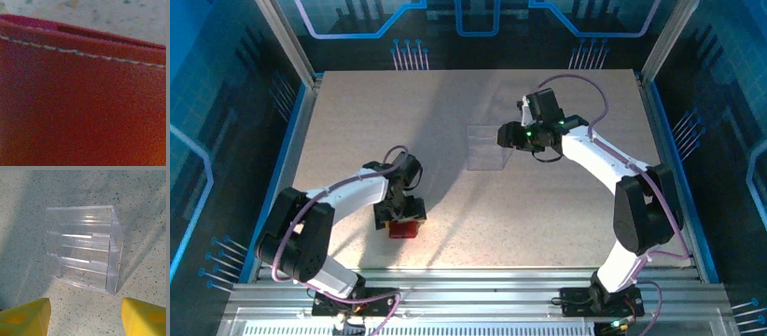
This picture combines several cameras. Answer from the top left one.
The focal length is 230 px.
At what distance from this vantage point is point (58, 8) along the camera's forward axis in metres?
0.07

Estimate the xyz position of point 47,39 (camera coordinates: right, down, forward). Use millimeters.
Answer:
(-7, -8, 47)

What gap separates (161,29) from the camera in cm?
7.2

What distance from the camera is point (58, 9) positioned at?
7.1 centimetres

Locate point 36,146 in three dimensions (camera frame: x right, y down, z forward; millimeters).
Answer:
(-11, 15, 56)

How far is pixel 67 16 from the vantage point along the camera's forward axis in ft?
0.23

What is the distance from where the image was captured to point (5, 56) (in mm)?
50

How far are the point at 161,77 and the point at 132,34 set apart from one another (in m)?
0.03

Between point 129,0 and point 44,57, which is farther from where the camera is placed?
point 129,0

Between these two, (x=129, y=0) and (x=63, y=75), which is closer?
(x=63, y=75)

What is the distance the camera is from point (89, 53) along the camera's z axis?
1.85 inches

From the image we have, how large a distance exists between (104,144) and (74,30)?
0.03 metres

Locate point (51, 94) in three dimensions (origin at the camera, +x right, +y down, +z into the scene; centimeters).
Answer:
(-0.7, 0.3, 5.0)

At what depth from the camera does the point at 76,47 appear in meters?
0.05

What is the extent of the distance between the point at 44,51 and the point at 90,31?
0.02 meters

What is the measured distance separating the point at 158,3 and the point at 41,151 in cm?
5.3

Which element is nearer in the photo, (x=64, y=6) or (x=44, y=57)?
(x=44, y=57)

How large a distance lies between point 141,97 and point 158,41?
30mm

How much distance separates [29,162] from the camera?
58mm

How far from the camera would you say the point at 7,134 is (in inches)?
2.25
